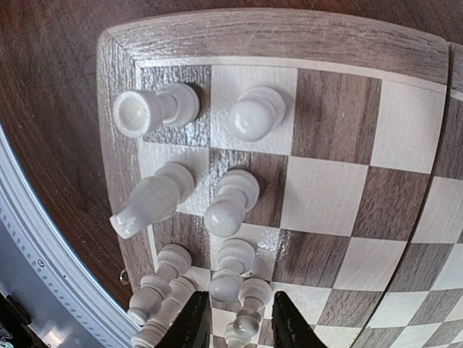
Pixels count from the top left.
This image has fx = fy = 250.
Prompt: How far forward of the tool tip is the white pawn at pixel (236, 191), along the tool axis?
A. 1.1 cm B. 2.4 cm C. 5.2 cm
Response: A. 1.1 cm

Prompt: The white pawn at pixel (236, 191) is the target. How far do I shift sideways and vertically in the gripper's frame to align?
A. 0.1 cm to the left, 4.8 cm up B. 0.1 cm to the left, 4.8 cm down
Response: A. 0.1 cm to the left, 4.8 cm up

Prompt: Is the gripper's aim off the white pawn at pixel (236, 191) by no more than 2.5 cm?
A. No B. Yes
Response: A. No

